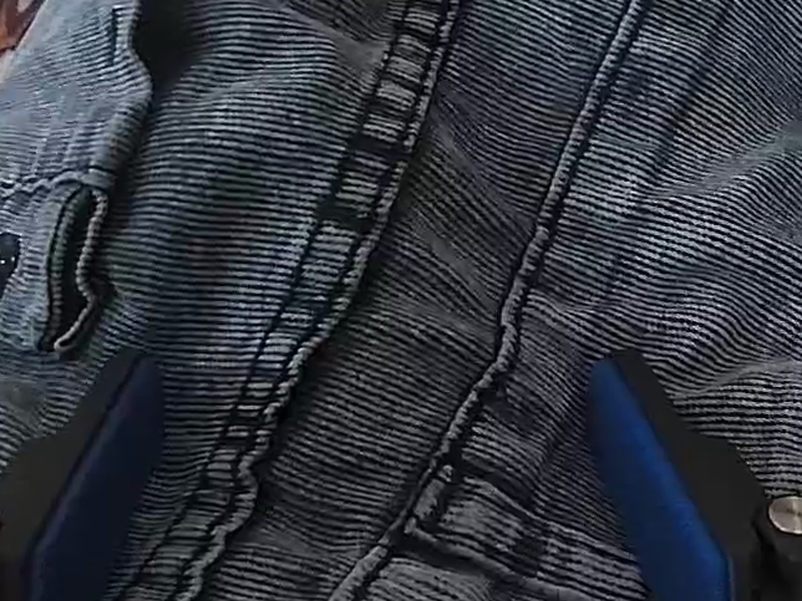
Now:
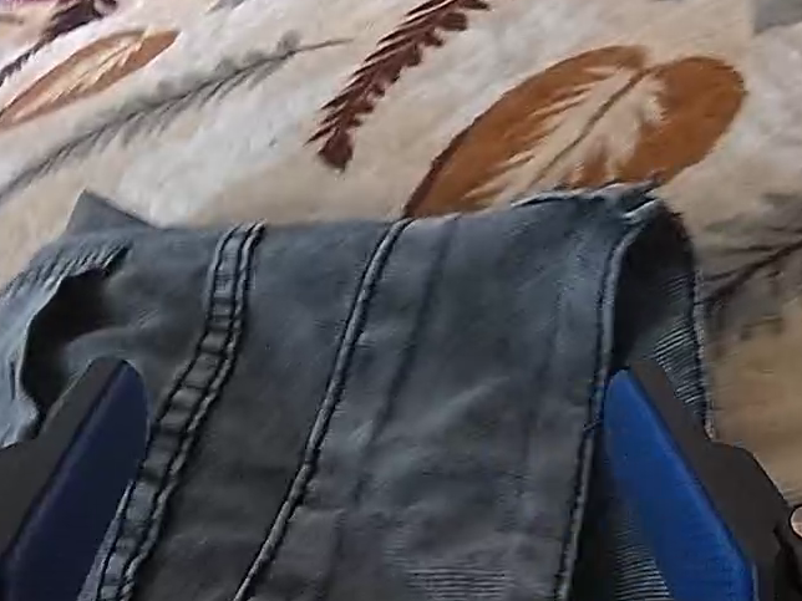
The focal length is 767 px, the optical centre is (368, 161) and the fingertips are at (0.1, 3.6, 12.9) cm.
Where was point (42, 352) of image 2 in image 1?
out of view
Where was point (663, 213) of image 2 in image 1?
out of view
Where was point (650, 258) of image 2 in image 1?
out of view
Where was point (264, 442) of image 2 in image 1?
[489, 183]
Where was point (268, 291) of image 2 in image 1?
out of view
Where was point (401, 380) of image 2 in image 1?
[681, 117]
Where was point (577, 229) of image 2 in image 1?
out of view
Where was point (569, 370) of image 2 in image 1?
out of view
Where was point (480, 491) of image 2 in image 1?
[766, 291]
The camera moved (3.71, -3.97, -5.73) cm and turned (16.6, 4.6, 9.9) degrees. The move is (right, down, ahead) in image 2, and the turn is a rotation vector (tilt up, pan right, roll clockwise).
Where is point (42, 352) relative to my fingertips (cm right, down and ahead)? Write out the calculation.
Match in image 1: out of view, so can't triangulate
Depth: about 19.3 cm
Right of the camera: about -9.0 cm
Down from the camera: about 5.3 cm
Offset = (right, down, depth) - fingertips = (-9.0, 5.3, 19.3) - (0.1, 3.6, 12.9) = (-9.1, 1.7, 6.4) cm
Between the fingers? no
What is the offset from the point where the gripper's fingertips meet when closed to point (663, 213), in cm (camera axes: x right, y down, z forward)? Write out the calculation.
Match in image 1: out of view, so can't triangulate
Depth: about 18.8 cm
Right of the camera: about 7.6 cm
Down from the camera: about 1.4 cm
Offset = (right, down, depth) - fingertips = (7.6, 1.4, 18.8) - (0.1, 3.6, 12.9) = (7.5, -2.2, 5.9) cm
Between the fingers? no
